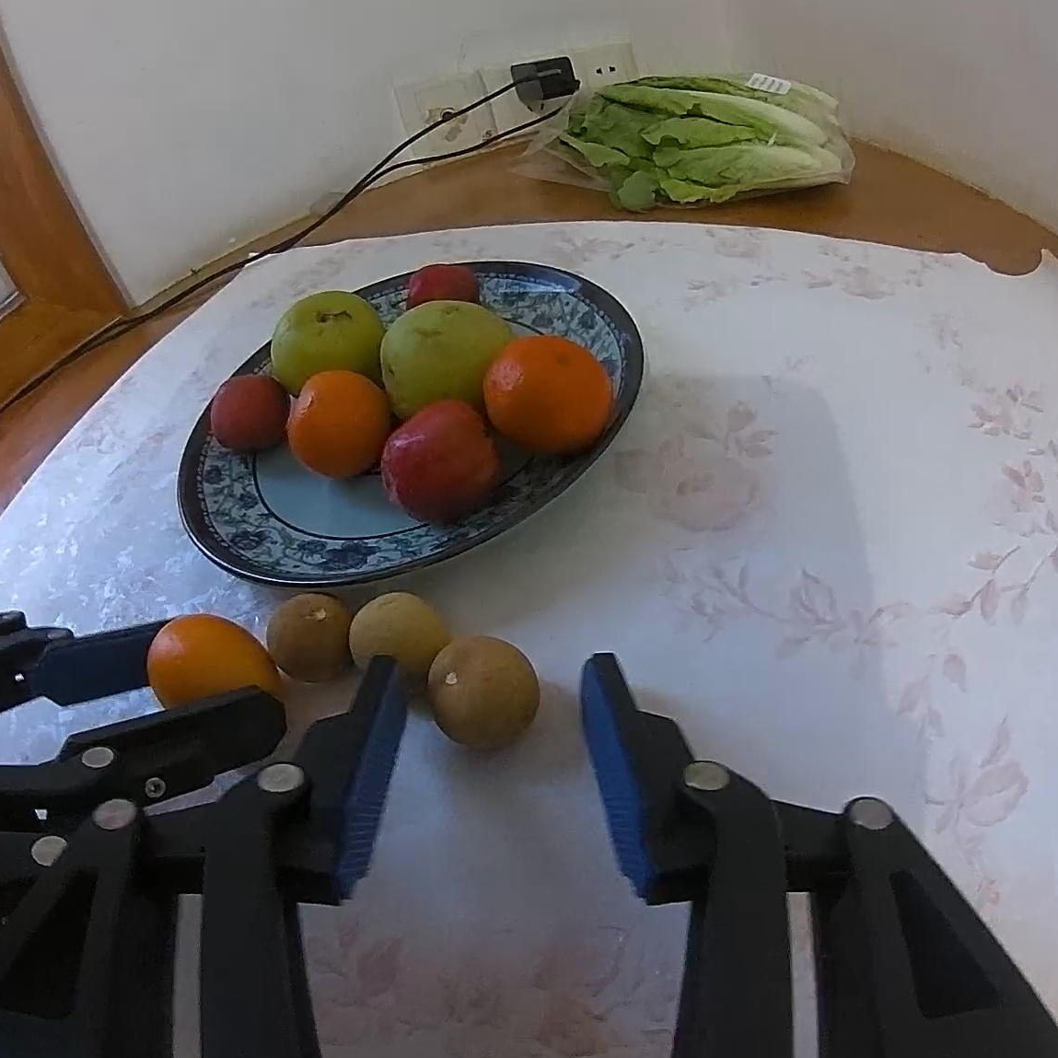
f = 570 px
Q1. To shift a zoomed-in viewing window from the brown round fruit located at (x=308, y=627) over to the orange located at (x=549, y=394), would the window move left or right?
[a] right [b] left
A1. a

Q2. Suppose the orange located at (x=549, y=394) is centered in the frame; which way should the camera turn to center the brown round fruit located at (x=308, y=627) instead, left or right?
[a] right [b] left
A2. b

Q3. A caption banner slides in from one edge of the photo. From which edge, bottom or top, must it come to cover the orange located at (x=549, y=394) before the brown round fruit located at (x=308, y=627)?
[a] bottom [b] top
A3. b

Q4. In top-left-origin pixel coordinates, would checking whether the y of the brown round fruit located at (x=308, y=627) is below the y of the orange located at (x=549, y=394) numerically return true?
[a] no [b] yes
A4. a

